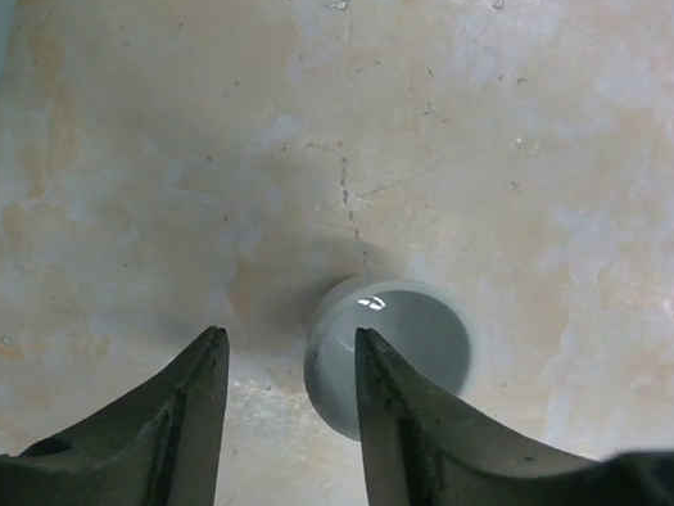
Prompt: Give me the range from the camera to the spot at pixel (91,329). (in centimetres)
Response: 16.6 centimetres

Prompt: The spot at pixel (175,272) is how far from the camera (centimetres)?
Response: 16.7 centimetres

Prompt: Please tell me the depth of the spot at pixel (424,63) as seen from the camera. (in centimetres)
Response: 16.5 centimetres

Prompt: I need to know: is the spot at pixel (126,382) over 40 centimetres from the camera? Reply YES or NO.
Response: NO

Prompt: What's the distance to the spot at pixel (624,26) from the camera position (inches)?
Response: 6.8 inches

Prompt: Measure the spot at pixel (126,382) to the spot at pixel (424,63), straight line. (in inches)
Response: 5.3 inches

